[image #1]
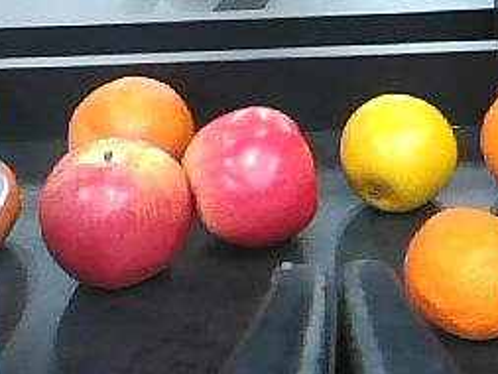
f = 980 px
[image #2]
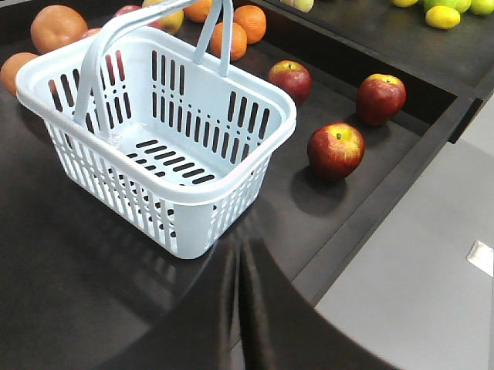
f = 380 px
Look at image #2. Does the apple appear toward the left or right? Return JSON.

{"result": "right"}

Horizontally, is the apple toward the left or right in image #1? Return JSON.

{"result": "left"}

